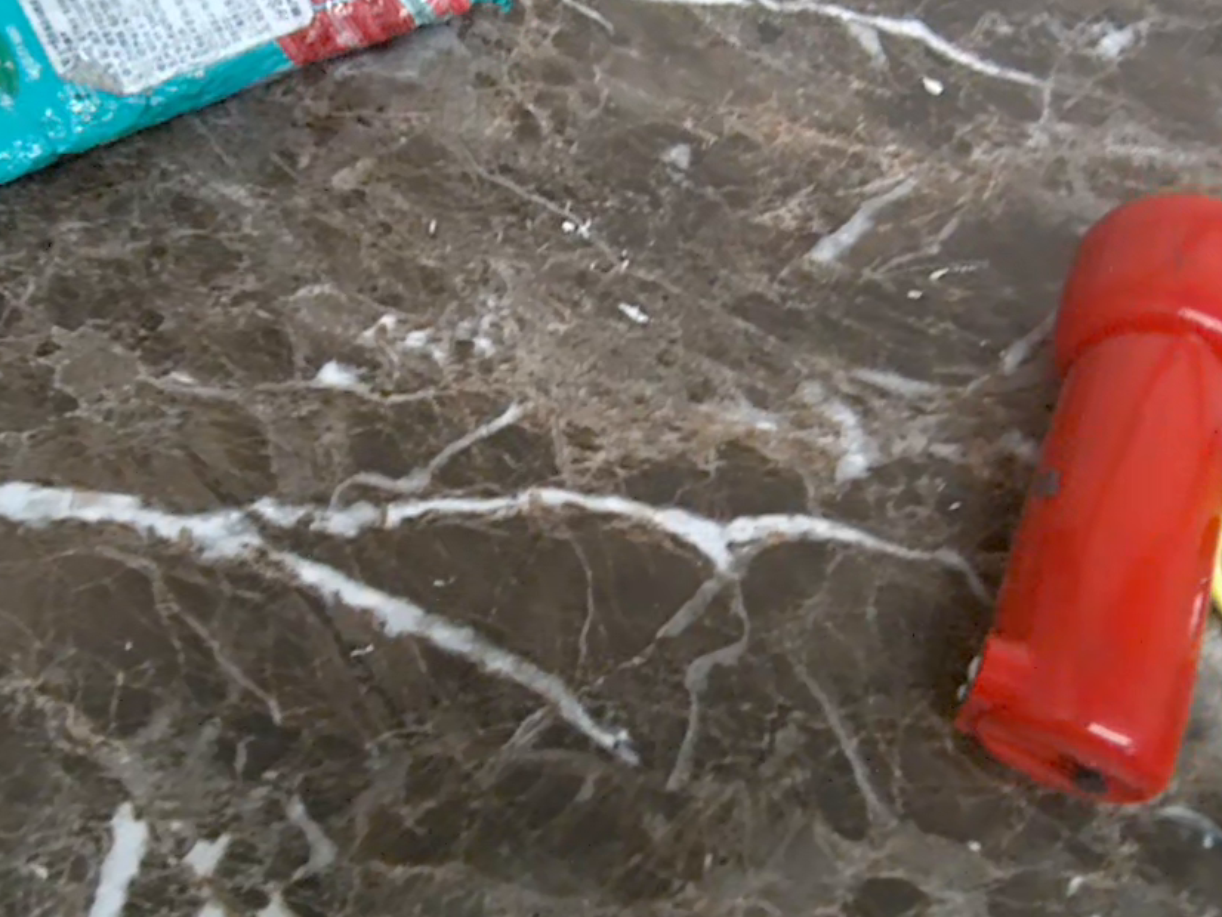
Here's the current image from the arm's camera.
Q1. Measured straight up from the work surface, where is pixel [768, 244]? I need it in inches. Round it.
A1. about 0 in

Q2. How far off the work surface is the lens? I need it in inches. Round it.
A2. about 8 in

